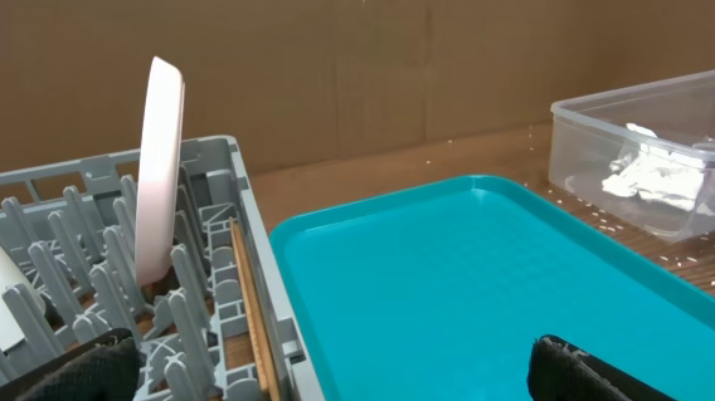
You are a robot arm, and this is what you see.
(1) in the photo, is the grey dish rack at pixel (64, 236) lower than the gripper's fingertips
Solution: no
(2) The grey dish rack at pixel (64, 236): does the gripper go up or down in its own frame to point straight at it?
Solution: down
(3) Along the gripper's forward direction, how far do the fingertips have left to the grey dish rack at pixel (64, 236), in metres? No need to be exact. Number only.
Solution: 0.24
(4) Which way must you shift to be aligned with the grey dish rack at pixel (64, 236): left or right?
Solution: left
